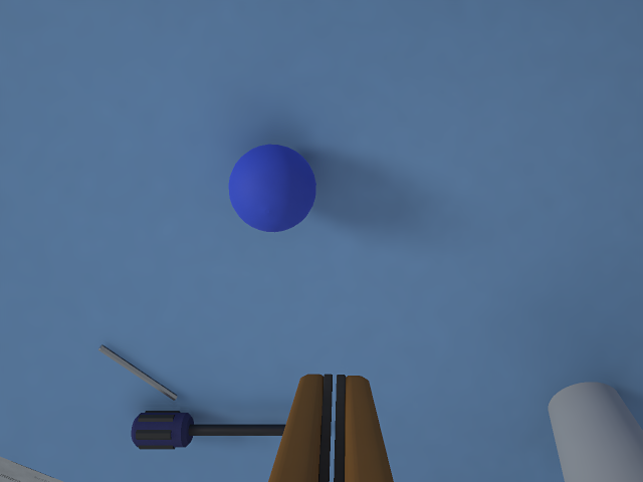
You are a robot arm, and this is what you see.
the screwdriver located at (184,427) observed depth: 38.2 cm
nearer to lens (the ball located at (272,188) / the point at (221,333)): the ball located at (272,188)
farther one between the cup located at (596,435) and the point at (422,425): the point at (422,425)
far object the point at (581,252) vs the point at (116,85): the point at (581,252)
farther of the point at (222,233) and the point at (302,105): the point at (222,233)
camera depth of the point at (426,313): 33.3 cm
Euclidean the cup located at (596,435)–the ball located at (272,188): 25.2 cm
